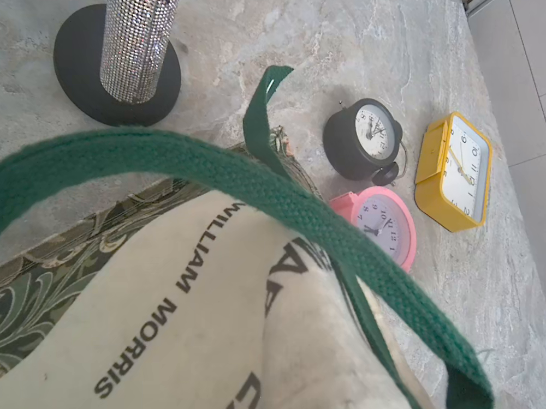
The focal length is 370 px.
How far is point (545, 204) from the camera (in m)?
0.65
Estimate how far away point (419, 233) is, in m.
0.51
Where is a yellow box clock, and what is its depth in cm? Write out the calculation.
Location: (451, 196)
Endpoints: (447, 229), (458, 113)
Size in the image = √((458 - 447)² + (229 - 113)²) = 117 px
True size ≈ 16.0 cm
Distance from the camera = focal length · true size / size in the image = 370 · 16.0 / 117 = 50.6 cm
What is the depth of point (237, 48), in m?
0.42
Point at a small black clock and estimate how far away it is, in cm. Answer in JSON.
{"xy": [363, 130], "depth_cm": 45.0}
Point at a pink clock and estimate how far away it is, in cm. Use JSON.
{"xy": [374, 209], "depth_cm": 44.9}
